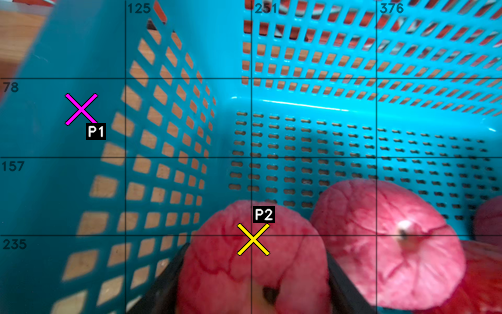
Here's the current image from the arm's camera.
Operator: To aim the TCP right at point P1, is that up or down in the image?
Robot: up
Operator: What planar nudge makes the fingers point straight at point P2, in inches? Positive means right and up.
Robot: +0.0, +0.9
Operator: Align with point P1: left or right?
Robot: left
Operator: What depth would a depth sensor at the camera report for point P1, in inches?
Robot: 2.3
